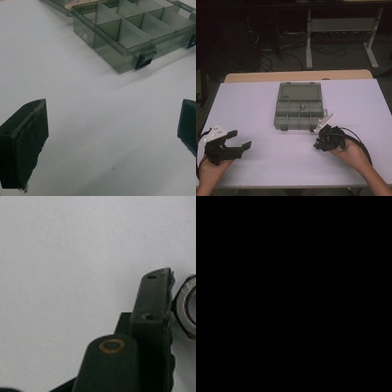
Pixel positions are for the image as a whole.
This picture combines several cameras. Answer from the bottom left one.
What's the depth of pixel (165, 214) in this frame? Answer in centimeters. ~11.7 centimeters
What's the camera's distance to pixel (122, 364)? Answer in centimeters. ~6.3 centimeters
Determine whether pixel (17, 218) or pixel (186, 383) is closer to the camera. pixel (186, 383)
what's the real distance pixel (61, 311) to pixel (143, 378)
Answer in centimeters. ~5.5 centimeters
